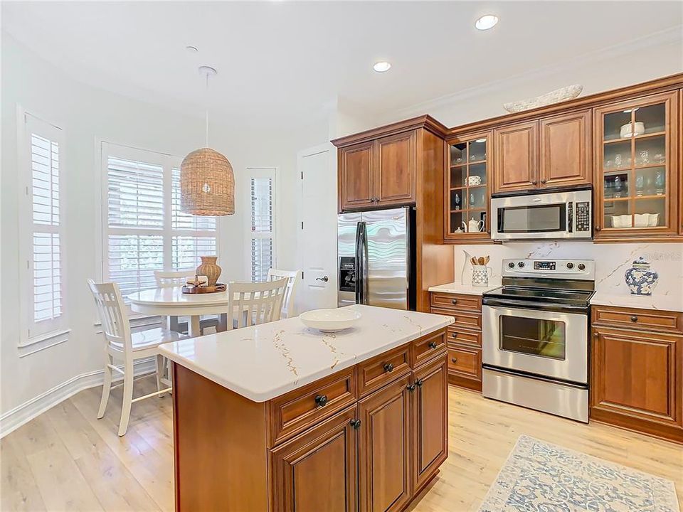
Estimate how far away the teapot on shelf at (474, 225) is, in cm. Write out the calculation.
Edges: (461, 226), (485, 224)
Actual size ≈ 23.2 cm
Size in the image = √((485 - 461)² + (226 - 224)²) = 24 px
Focal length ≈ 350 px
Depth = focal length · actual size / size in the image = 350 · 23.2 / 24 = 338.3 cm
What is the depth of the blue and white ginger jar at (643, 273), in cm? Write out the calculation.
Edges: (641, 256), (641, 295)
Actual size ≈ 31.2 cm
Size in the image = 295 - 256 = 39 px
Depth = focal length · actual size / size in the image = 350 · 31.2 / 39 = 280.0 cm
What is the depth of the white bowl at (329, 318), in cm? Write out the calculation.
Edges: (300, 320), (360, 317)
Actual size ≈ 28.2 cm
Size in the image = √((360 - 300)² + (320 - 317)²) = 60 px
Depth = focal length · actual size / size in the image = 350 · 28.2 / 60 = 164.5 cm
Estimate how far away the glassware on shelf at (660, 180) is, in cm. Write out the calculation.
Edges: (659, 170), (659, 195)
Actual size ≈ 18.3 cm
Size in the image = 195 - 170 = 25 px
Depth = focal length · actual size / size in the image = 350 · 18.3 / 25 = 256.2 cm
